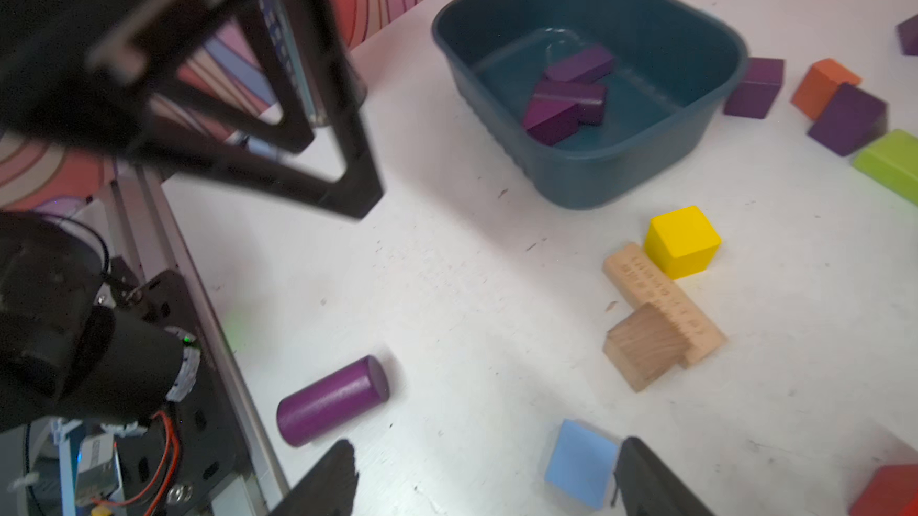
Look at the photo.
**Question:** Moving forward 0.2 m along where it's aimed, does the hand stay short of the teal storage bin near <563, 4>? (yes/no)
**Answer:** Yes

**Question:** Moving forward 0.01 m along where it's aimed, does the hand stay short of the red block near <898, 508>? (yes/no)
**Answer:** Yes

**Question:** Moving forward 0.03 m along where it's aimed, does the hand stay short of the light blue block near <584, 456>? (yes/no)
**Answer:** Yes

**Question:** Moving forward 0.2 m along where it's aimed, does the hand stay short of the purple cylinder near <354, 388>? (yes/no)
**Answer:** No

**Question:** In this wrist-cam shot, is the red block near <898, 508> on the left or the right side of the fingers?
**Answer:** Right

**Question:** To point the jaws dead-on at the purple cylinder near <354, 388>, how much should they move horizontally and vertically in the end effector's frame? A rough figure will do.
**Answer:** Left 8 cm, down 8 cm

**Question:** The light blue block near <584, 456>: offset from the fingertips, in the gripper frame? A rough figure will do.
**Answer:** Right 5 cm, down 8 cm, forward 6 cm

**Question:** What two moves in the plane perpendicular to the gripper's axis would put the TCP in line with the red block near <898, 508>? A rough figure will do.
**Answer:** Right 17 cm, down 6 cm

